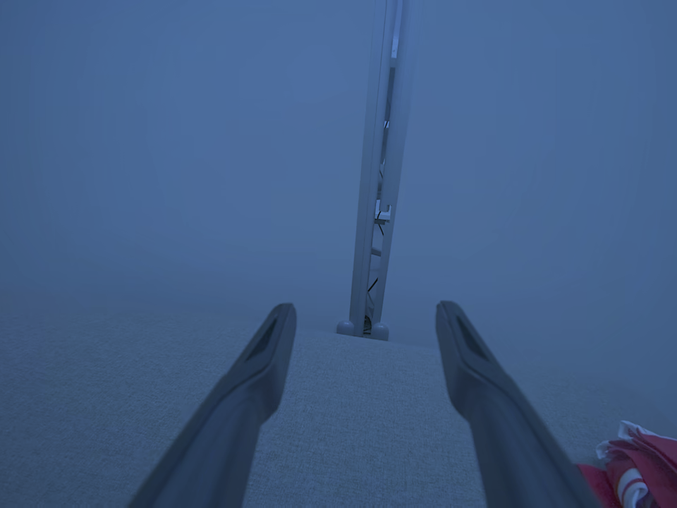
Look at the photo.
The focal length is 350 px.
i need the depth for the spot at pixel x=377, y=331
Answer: It's roughly 28.9 in from the lens.
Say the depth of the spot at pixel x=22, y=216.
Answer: Roughly 31.8 in from the viewpoint.
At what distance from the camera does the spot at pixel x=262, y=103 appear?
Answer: Depth: 27.0 in.
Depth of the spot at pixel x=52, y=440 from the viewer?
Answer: That's 10.8 in.
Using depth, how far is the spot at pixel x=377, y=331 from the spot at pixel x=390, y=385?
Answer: Best guess: 15.1 in.
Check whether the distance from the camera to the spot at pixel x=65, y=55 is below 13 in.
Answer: nope
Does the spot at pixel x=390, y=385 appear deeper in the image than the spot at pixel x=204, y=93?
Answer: nope
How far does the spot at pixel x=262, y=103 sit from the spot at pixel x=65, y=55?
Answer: I'd say 15.9 in.
